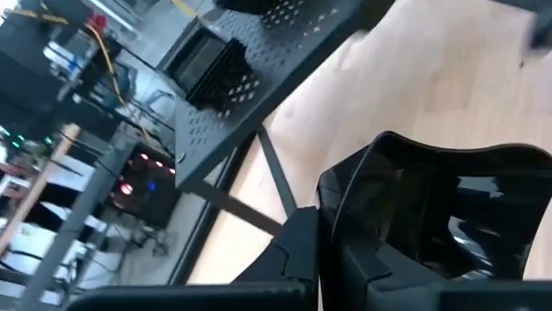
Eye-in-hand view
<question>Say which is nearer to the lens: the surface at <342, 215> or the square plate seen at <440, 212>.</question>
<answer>The surface at <342, 215></answer>
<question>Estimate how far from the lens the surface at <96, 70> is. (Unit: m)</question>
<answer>Roughly 2.409 meters</answer>
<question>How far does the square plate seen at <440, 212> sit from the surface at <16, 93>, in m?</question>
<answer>Roughly 3.006 meters</answer>
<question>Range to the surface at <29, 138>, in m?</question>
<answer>Roughly 2.458 meters</answer>
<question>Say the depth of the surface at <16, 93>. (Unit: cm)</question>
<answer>Roughly 236.7 centimeters</answer>
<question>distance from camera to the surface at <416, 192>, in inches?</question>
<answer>Roughly 4.7 inches</answer>
